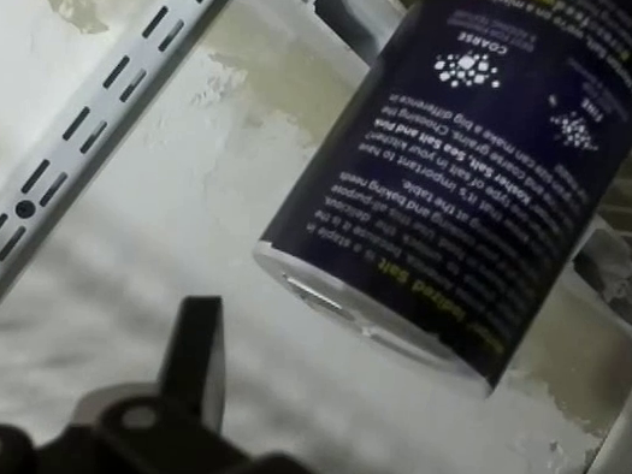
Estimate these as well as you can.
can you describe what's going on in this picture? a dark cylindrical container with printed text is tilted upside down in front of a worn, patchy pale wall. a slotted metal rail runs diagonally across the upper left. part of a black gripper pokes in from the bottom.
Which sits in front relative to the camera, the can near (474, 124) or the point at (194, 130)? can near (474, 124)
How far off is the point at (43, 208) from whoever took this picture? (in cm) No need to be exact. 43
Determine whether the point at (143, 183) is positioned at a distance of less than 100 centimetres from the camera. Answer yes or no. Yes.
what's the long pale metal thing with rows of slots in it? it looks like a slotted shelving rail fixed to the wall.
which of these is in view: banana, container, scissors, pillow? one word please container
